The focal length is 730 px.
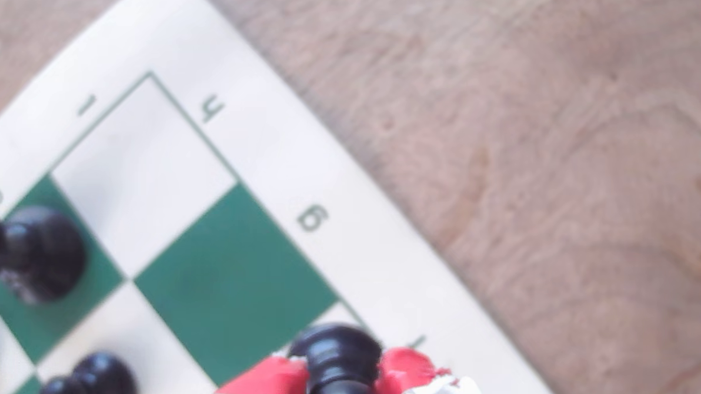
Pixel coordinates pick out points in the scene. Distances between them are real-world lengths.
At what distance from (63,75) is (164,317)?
0.070 meters

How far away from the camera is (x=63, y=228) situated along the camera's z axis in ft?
0.554

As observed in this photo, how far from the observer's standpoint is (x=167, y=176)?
0.568 ft

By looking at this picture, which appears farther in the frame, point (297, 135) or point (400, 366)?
point (297, 135)

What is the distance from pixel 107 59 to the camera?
178 millimetres

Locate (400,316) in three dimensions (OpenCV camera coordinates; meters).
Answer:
(0.012, 0.027, 0.165)

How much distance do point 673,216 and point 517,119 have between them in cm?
4.7

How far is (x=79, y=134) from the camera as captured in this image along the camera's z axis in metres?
0.177

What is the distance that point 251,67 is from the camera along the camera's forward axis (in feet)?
0.572

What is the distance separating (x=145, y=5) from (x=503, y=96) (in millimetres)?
94

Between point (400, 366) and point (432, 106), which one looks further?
point (432, 106)

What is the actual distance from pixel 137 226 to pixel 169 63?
42mm

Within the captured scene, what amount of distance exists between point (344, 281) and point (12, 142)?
0.318 feet

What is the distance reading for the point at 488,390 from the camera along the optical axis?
162 millimetres

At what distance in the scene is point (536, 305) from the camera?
0.538 ft

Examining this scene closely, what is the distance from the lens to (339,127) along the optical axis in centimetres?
17.2

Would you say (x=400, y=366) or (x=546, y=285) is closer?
(x=400, y=366)

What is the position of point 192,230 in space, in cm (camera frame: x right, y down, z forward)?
(-3.8, 0.8, 17.1)

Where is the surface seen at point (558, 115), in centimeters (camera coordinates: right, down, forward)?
(5.0, -2.0, 16.8)

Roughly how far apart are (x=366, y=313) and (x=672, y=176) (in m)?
0.083

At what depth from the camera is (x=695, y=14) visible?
0.168 m
